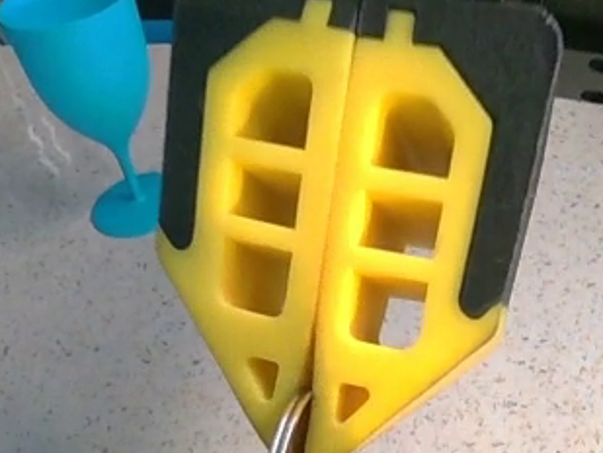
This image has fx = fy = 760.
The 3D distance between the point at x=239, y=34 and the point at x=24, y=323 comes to 0.452 m.
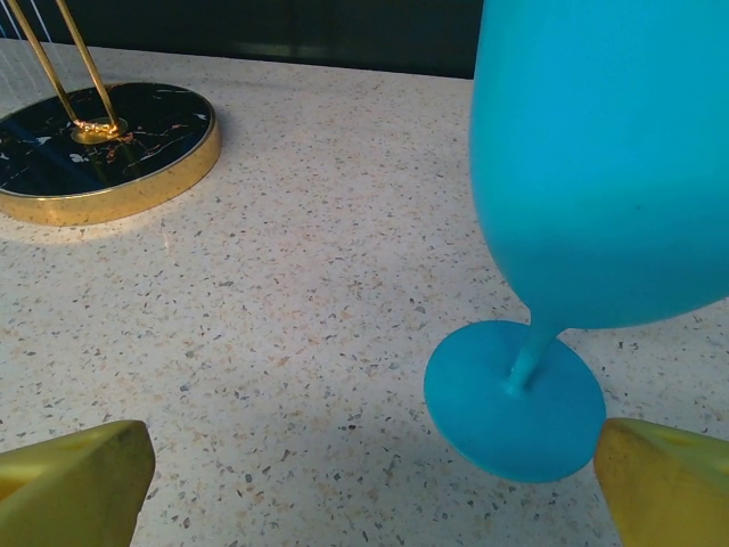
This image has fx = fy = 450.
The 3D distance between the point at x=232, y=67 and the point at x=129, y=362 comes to 0.330 m.
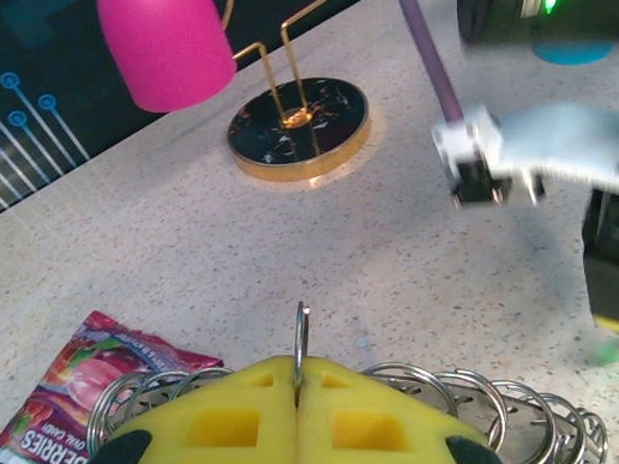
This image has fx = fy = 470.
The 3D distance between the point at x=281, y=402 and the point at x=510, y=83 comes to 0.500 m.
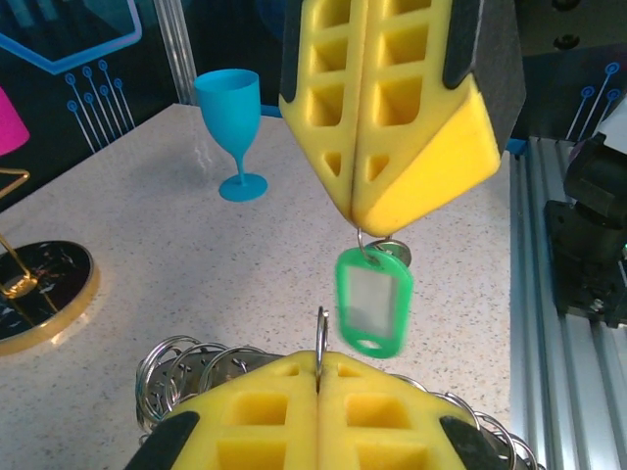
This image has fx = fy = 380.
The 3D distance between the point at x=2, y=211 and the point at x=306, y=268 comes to 0.481 m.
